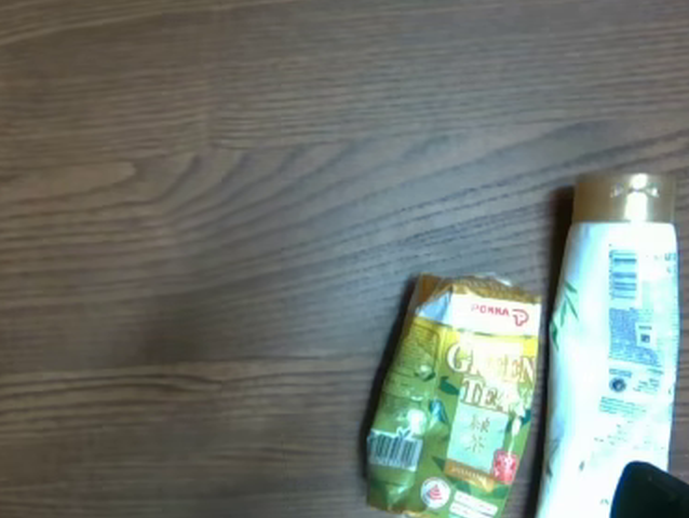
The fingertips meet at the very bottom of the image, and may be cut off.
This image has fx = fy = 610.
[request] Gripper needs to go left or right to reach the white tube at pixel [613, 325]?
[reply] right
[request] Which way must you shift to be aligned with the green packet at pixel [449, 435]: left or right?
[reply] right
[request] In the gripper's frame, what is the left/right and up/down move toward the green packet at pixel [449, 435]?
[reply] right 8.5 cm / down 13.5 cm
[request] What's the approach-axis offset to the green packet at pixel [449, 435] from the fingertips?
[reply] 17.4 cm
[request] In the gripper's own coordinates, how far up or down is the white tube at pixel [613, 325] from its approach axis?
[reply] down 8.2 cm
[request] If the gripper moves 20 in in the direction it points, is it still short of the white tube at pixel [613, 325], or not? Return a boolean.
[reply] false
